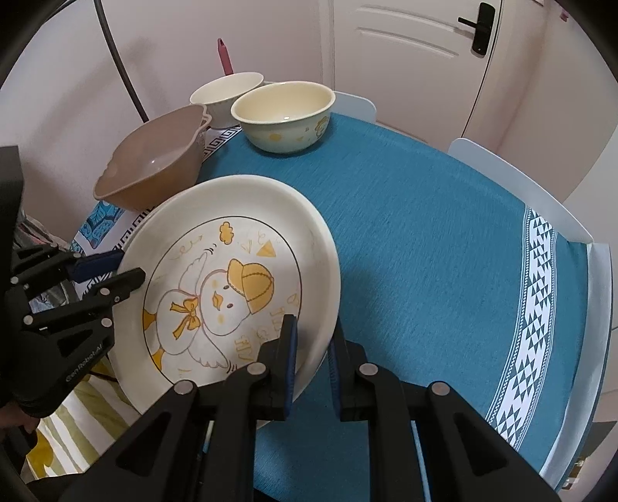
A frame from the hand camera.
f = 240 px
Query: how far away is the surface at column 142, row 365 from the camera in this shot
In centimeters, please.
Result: approximately 12.8 centimeters
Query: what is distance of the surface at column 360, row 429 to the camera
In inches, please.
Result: approximately 5.0 inches
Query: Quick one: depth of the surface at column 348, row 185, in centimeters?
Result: approximately 21.0 centimeters
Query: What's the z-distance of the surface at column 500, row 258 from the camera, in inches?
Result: approximately 6.7 inches
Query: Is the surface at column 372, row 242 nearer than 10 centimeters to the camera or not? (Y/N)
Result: N
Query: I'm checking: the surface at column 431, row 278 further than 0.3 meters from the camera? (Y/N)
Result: N
